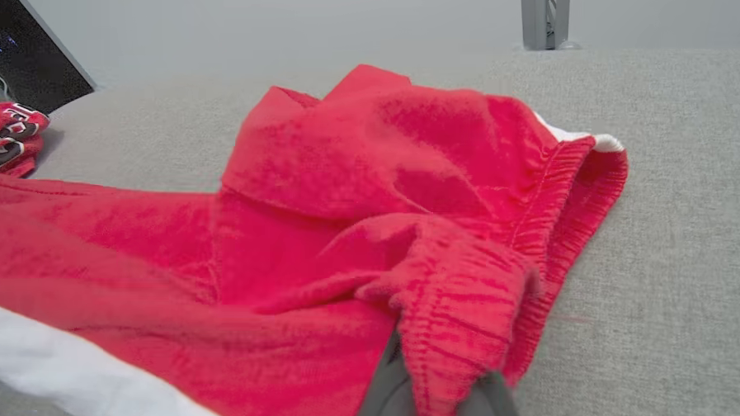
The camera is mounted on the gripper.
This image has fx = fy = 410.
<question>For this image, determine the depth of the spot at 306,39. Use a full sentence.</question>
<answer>The camera is separated from the spot at 306,39 by 76.4 cm.</answer>
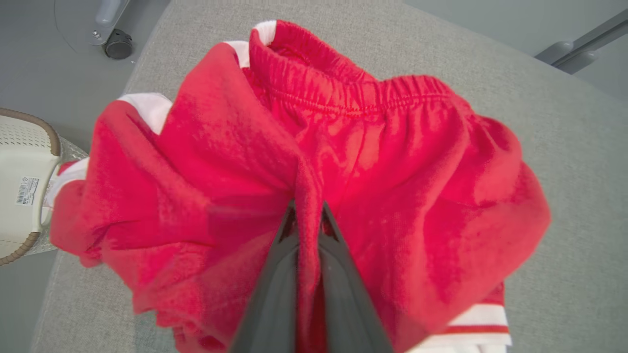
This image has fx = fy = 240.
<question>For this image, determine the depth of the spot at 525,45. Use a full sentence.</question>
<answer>The camera is separated from the spot at 525,45 by 50.9 cm.</answer>
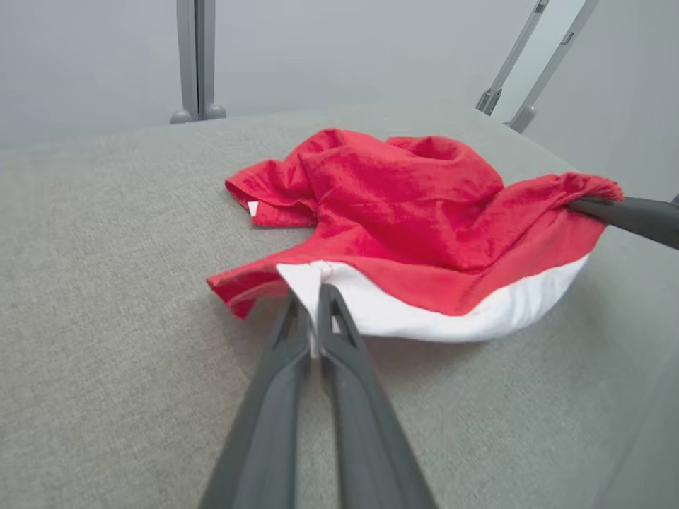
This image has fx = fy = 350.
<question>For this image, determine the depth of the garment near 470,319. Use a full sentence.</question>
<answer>The camera is separated from the garment near 470,319 by 18.4 cm.</answer>
